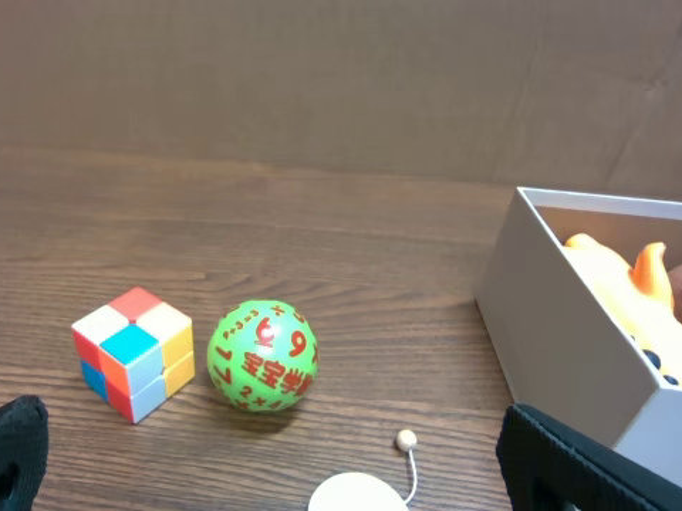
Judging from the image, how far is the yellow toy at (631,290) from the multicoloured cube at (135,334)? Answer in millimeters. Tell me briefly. roughly 302 millimeters
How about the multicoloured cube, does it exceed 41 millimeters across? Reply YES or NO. YES.
